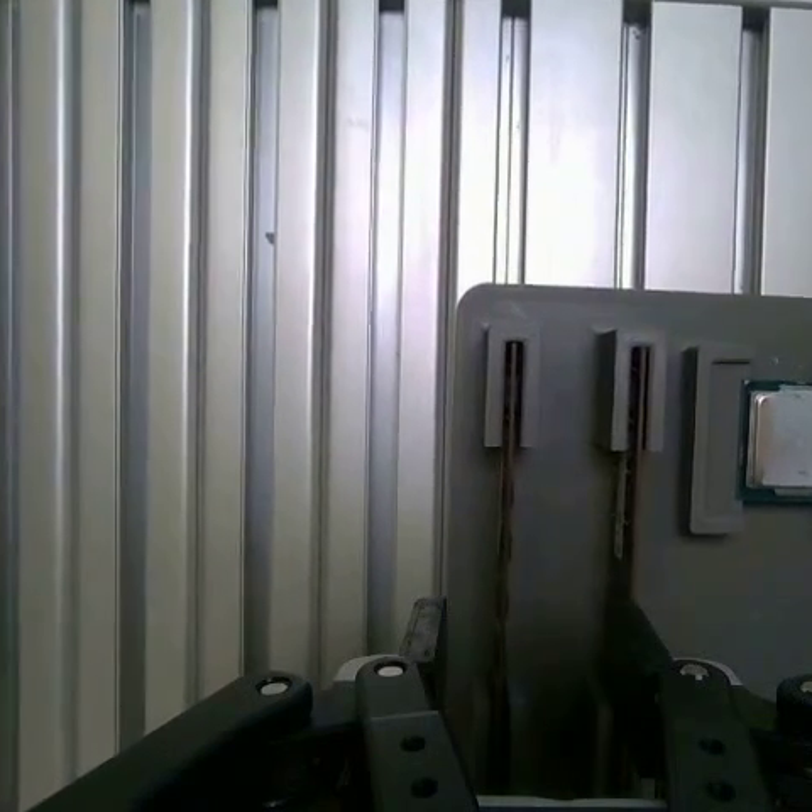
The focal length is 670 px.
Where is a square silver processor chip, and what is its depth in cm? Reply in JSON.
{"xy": [801, 423], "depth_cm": 20.1}
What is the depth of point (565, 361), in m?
0.209
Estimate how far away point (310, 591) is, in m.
0.217
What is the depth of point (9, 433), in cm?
21.2
